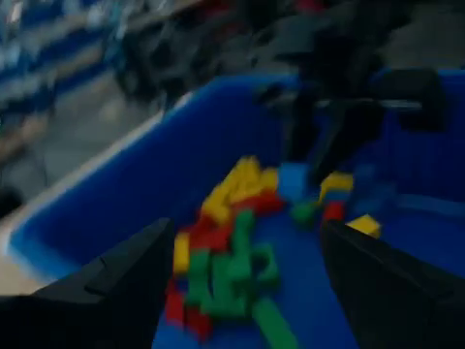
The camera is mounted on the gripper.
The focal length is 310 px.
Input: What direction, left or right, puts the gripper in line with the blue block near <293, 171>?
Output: right
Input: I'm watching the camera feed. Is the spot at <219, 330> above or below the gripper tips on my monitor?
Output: below
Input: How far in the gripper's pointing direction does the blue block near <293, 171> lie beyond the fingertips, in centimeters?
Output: 18.4 centimeters
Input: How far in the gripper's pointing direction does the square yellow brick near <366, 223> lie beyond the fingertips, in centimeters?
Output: 30.4 centimeters
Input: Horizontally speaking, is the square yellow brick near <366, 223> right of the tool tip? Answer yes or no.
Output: yes
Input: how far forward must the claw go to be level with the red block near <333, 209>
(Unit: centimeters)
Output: 35.1 centimeters
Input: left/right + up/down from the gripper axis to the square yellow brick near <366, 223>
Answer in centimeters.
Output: right 19.5 centimeters; down 16.0 centimeters
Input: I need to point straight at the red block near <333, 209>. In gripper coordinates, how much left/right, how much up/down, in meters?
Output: right 0.163 meters; down 0.162 meters
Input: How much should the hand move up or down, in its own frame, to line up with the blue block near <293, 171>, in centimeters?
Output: down 4.0 centimeters
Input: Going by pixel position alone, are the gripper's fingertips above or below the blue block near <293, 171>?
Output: below
